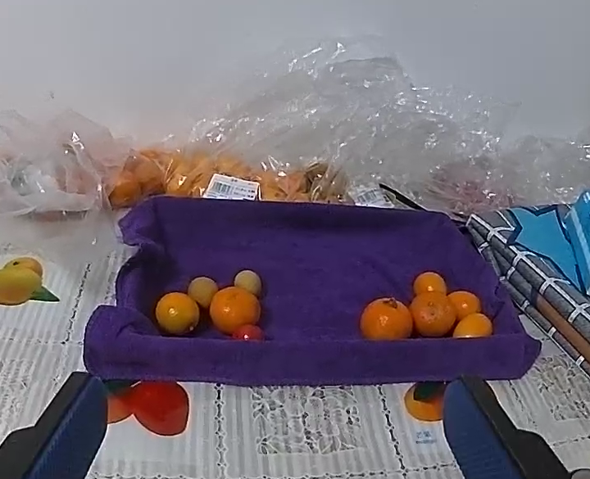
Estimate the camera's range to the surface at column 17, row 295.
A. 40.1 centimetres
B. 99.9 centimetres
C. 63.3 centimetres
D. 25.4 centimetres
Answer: A. 40.1 centimetres
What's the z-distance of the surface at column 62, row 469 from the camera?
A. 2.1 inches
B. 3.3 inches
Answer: B. 3.3 inches
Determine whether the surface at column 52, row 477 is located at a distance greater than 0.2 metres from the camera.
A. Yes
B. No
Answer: B. No
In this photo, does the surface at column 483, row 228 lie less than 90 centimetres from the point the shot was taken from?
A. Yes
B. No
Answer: A. Yes
